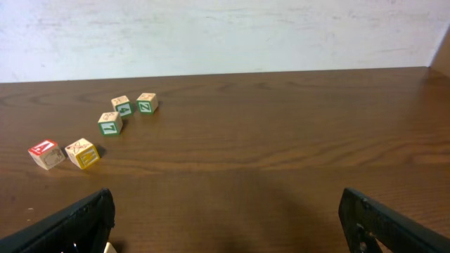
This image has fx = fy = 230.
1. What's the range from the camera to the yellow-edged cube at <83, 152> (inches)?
Approx. 13.1 inches.
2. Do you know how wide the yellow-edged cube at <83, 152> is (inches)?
Approx. 1.5 inches.
